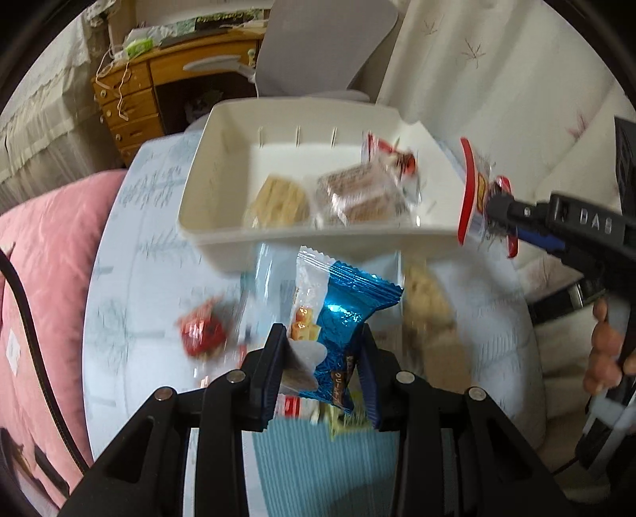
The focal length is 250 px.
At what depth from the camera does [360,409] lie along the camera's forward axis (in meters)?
0.19

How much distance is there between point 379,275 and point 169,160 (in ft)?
1.23

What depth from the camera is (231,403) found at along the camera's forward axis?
62mm

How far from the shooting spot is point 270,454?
18.0 cm

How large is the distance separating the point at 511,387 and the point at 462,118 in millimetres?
516

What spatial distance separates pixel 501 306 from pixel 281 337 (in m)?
0.34

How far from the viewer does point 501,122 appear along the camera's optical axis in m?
0.30

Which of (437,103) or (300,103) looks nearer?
(300,103)

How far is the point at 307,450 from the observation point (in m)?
0.19

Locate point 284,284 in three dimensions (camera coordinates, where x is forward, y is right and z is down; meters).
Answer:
(0.190, -0.025, 0.012)

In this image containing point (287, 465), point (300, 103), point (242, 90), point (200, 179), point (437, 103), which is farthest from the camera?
point (242, 90)

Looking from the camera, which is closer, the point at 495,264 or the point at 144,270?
the point at 144,270

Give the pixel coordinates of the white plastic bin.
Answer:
[210,230]

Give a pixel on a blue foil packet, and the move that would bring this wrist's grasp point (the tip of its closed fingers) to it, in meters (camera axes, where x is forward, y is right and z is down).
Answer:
(346, 313), offset (-0.033, 0.012, -0.017)

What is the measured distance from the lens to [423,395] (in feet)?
0.21

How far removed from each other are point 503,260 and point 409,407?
39.6 centimetres

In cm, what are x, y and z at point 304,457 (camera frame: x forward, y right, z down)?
(18.2, -1.1, 17.8)

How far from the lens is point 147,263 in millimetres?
247

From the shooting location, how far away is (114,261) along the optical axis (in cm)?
24.1
